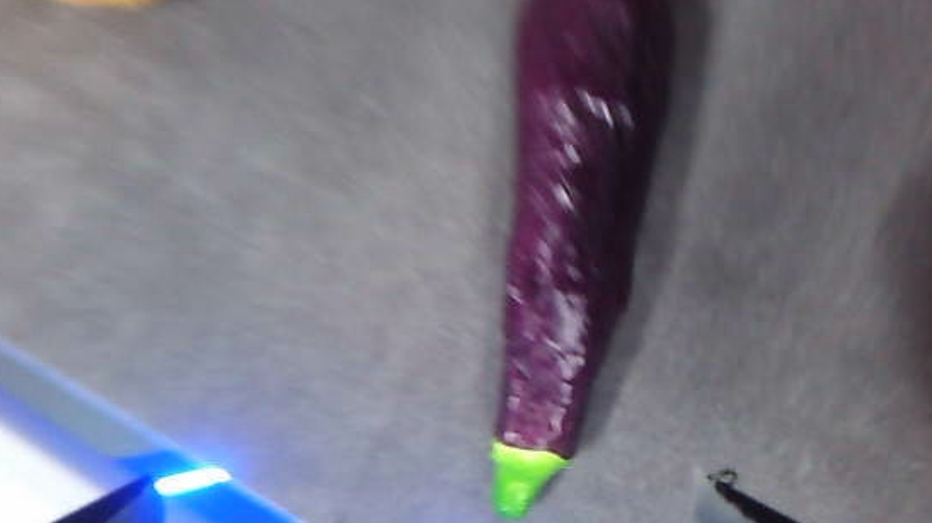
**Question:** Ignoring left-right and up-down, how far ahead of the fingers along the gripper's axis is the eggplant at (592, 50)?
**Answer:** 0.095 meters

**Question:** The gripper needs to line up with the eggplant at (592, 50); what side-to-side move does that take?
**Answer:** Right by 0.040 meters

